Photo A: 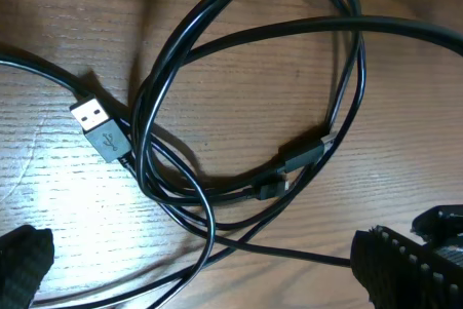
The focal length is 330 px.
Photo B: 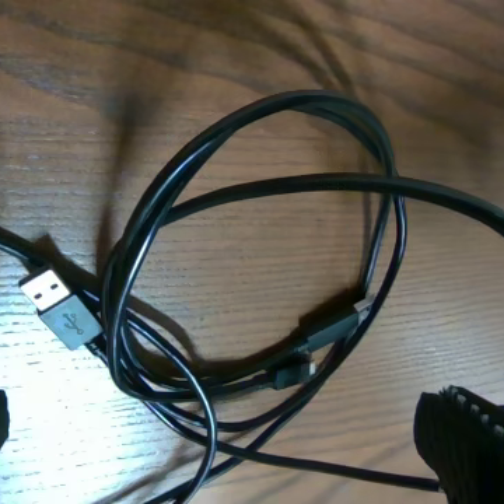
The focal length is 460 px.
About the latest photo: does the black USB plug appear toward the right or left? left
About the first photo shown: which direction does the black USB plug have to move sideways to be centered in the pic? right
